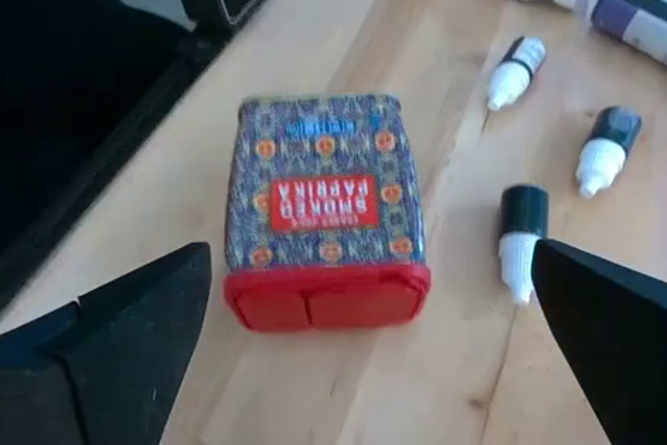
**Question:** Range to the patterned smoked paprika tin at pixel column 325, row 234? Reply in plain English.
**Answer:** 15.3 centimetres, roughly.

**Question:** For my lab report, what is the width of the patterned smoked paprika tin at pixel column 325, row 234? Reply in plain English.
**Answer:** About 6.6 centimetres across.

